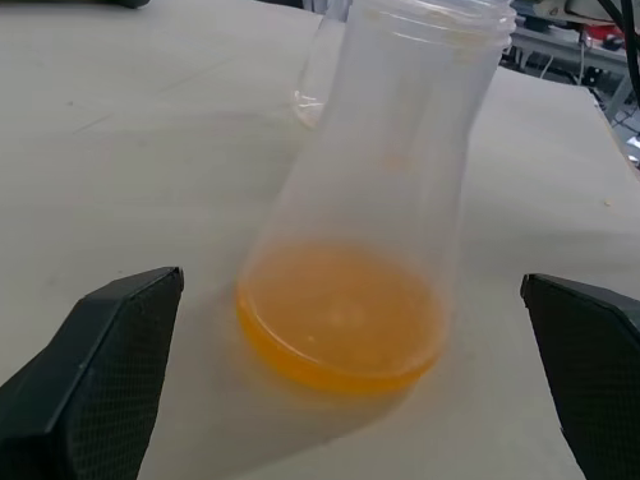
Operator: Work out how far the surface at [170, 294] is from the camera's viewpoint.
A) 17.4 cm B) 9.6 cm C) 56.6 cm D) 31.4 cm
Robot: B
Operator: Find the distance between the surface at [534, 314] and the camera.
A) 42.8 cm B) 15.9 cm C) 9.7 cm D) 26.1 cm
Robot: C
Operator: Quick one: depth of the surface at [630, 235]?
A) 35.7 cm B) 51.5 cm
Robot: A
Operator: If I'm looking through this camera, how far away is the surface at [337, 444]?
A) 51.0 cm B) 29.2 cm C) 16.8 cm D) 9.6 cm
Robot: C
